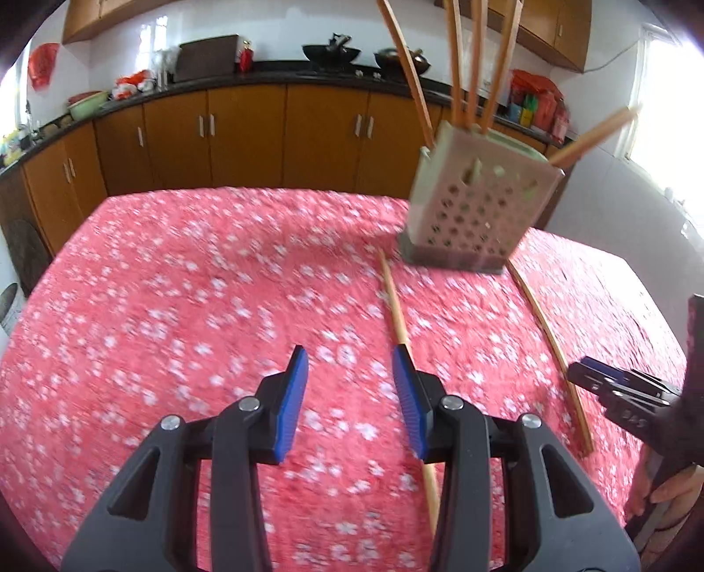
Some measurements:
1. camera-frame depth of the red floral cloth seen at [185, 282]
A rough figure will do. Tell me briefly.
About 205 millimetres.
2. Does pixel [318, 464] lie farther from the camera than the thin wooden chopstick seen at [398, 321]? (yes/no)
No
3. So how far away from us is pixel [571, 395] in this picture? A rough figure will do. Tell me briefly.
Maybe 173 millimetres.
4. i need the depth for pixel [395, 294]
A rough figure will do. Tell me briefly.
Somewhere near 227 millimetres.
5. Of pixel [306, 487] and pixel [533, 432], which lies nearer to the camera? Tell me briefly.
Pixel [533, 432].
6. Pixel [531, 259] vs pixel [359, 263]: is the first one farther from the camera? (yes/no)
Yes
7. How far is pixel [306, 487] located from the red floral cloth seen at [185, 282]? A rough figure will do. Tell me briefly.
Straight line: 188 millimetres.
